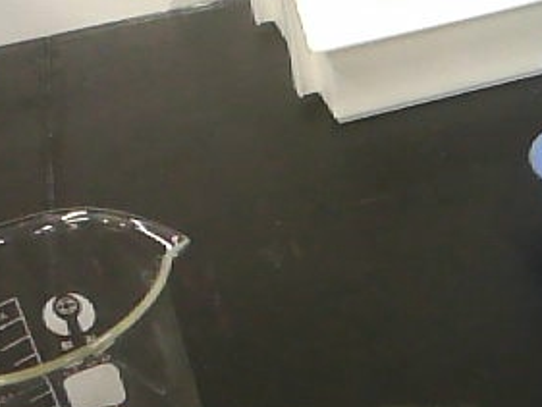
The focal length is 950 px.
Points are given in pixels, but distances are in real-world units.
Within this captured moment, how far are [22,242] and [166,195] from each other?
205mm

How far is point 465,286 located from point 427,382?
0.199ft

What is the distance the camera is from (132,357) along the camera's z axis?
26.0cm

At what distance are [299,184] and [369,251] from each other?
0.251ft

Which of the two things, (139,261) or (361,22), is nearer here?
(139,261)

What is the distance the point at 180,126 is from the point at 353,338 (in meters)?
0.236

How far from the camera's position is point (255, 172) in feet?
1.671

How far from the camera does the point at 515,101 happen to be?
52.9cm

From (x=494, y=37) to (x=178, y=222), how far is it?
0.672 feet

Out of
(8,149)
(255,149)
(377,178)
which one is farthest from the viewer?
(8,149)

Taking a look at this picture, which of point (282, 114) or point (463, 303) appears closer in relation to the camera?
point (463, 303)

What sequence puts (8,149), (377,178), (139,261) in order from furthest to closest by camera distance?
(8,149), (377,178), (139,261)

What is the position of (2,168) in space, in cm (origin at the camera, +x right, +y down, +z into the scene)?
(-15.1, -1.9, 56.5)

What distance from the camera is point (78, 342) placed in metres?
0.314

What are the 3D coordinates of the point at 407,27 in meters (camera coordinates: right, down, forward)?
(0.072, -0.091, 0.499)

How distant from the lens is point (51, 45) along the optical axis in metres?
0.731

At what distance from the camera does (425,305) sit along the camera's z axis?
15.20 inches

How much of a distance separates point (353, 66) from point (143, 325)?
0.295 metres

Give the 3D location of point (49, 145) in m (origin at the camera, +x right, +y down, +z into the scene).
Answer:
(-0.129, -0.034, 0.584)

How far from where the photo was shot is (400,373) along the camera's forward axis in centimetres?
35.4

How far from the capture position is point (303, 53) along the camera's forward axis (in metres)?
0.555

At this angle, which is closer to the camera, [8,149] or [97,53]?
[8,149]

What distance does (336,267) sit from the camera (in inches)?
16.57
